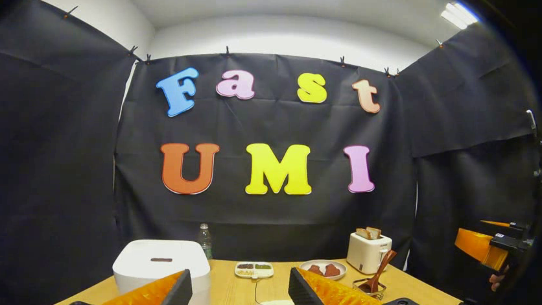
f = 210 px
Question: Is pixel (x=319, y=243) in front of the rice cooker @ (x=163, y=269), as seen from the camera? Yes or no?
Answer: No.

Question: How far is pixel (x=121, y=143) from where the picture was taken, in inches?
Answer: Roughly 36.5 in.

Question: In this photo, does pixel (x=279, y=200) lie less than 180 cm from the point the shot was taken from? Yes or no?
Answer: Yes.

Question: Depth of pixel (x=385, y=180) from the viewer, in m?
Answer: Roughly 1.001 m.

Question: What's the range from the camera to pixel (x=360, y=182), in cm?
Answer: Roughly 102.3 cm.

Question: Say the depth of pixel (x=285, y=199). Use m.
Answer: Roughly 1.004 m.

